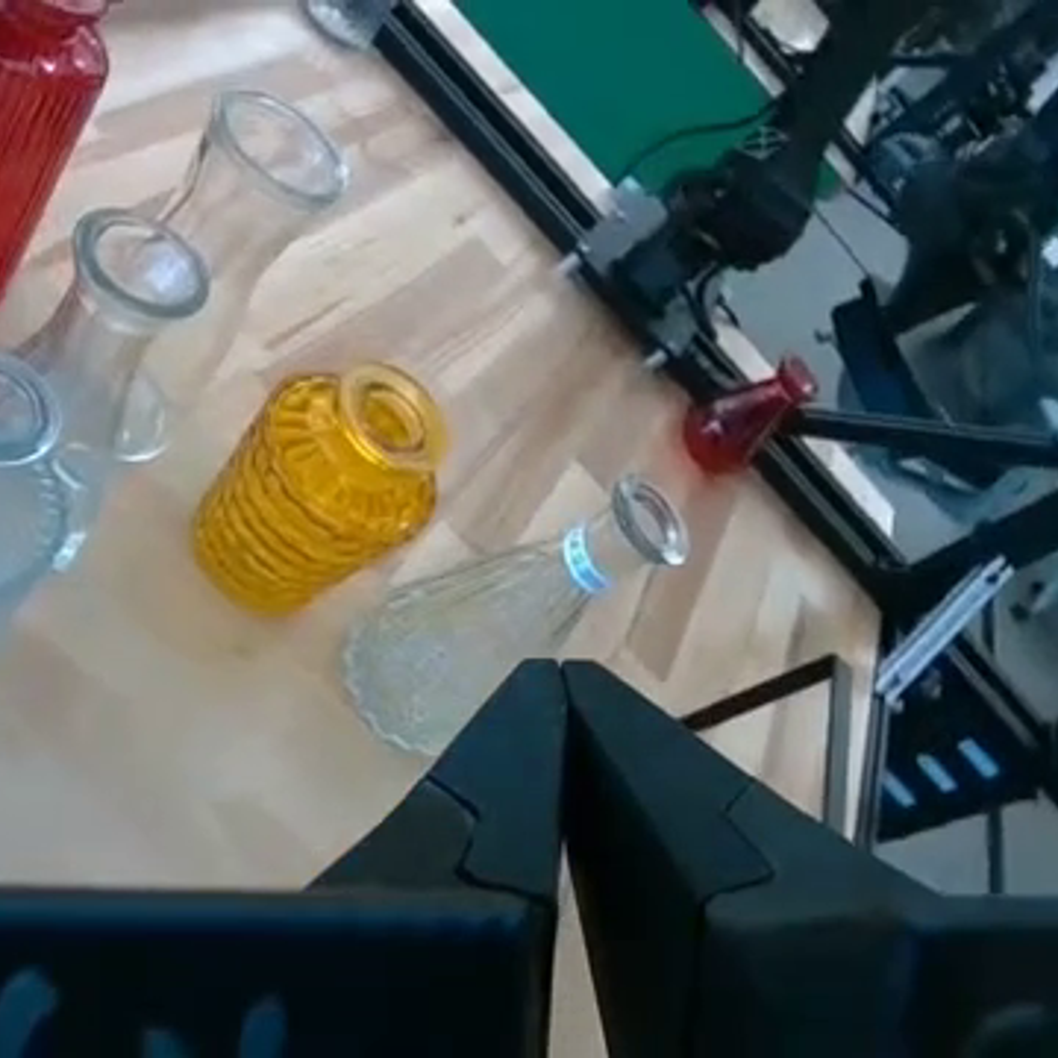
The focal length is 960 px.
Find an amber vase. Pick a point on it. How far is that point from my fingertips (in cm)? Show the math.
Where the fingertips would meet: at (570, 704), depth ≈ 11.0 cm
Amber vase: at (321, 495), depth ≈ 32.2 cm
Ahead = object depth - fingertip depth = 32.2 - 11.0 = 21.2 cm
Right of the fingertips ≈ -6.4 cm
Down from the fingertips ≈ -3.3 cm
Distance = sqrt(ahead^2 + right^2 + down^2) = sqrt(21.2^2 + (-6.4)^2 + (-3.3)^2) = 22.4 cm
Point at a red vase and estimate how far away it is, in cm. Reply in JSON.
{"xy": [10, 69], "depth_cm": 27.9}
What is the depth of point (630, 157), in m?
1.713
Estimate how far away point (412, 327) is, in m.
0.614
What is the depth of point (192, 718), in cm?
33.9
